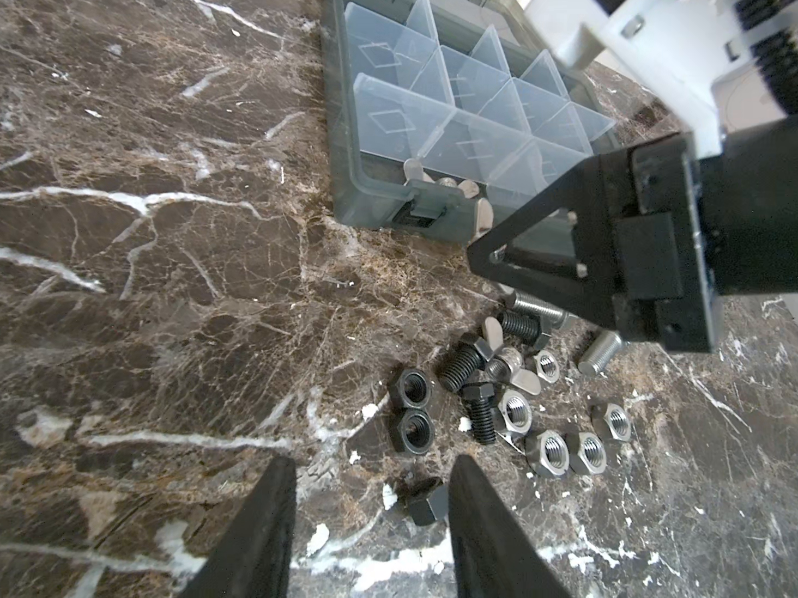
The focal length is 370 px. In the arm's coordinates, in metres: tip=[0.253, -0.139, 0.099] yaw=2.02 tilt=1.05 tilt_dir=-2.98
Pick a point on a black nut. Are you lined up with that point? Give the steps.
Black nut: pixel (423, 504)
Spot straight below the gripper: (283, 483)
Gap right in the picture: about 0.063 m
Gap up in the picture: about -0.008 m
Picture right, in the arm's axes = (cos(yaw), sin(yaw)) = (cos(2.02), sin(2.02)) = (-0.434, 0.901)
Picture up, in the arm's axes = (-sin(yaw), cos(yaw)) = (-0.901, -0.434)
Move = gap right * picture right + gap up * picture up = 0.063 * (-0.434, 0.901) + (-0.008) * (-0.901, -0.434) = (-0.020, 0.060) m
Goal = tip + move = (0.253, -0.139) + (-0.020, 0.060) = (0.233, -0.079) m
Distance to move = sqrt((-0.020)^2 + 0.060^2) = 0.063 m
Lined up (within 0.02 m)? 0.063 >= 0.02, so no
